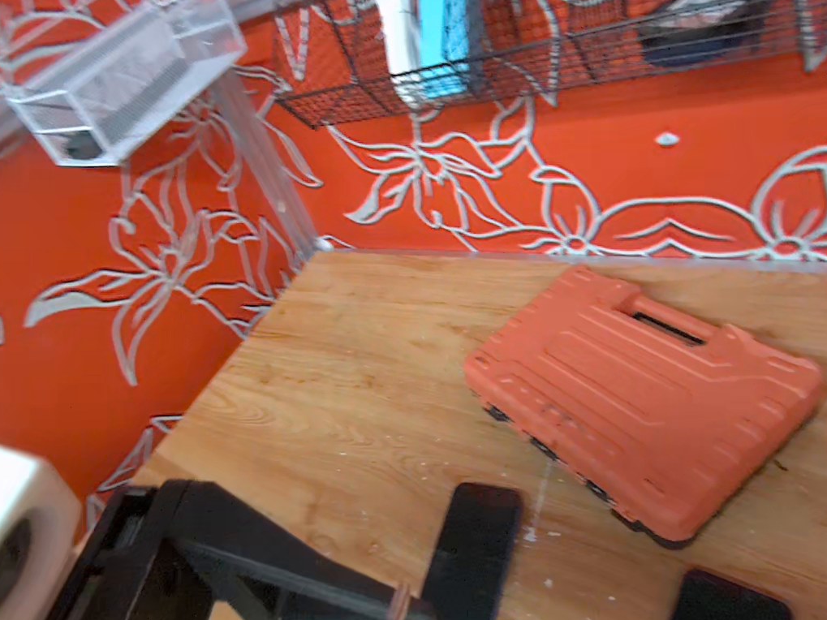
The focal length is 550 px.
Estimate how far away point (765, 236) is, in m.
0.60
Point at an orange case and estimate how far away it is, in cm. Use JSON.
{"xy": [642, 424], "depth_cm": 46.4}
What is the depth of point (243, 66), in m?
0.82
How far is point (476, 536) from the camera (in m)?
0.51
